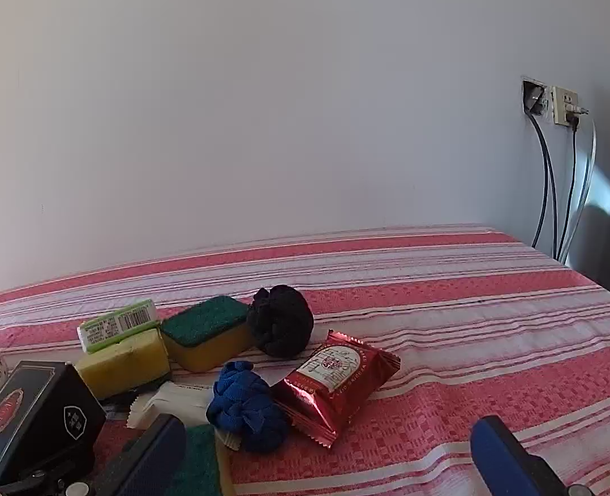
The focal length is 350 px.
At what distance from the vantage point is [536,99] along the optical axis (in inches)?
21.40

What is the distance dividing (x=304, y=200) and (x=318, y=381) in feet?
1.320

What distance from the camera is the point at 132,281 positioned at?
17.09 inches

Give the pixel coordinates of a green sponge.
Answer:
(189, 492)

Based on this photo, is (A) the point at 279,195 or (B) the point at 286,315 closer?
(B) the point at 286,315

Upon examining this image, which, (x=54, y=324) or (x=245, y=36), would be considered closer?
(x=54, y=324)

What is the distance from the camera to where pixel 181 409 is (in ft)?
0.526

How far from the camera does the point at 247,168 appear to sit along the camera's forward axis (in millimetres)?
519

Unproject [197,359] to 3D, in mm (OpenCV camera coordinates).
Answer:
(-76, 75, 225)

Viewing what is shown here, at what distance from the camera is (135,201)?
1.659 feet

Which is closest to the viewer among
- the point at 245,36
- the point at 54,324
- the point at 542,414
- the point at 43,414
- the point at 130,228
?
the point at 43,414

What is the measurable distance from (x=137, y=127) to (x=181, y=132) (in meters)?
0.073

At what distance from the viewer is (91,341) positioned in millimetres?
218

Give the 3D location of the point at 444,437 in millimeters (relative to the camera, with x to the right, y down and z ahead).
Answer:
(74, 98, 153)

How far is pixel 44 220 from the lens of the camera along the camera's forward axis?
1.581ft

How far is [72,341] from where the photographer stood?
290 mm

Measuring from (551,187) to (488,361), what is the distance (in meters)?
0.576

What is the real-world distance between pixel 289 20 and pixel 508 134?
433mm
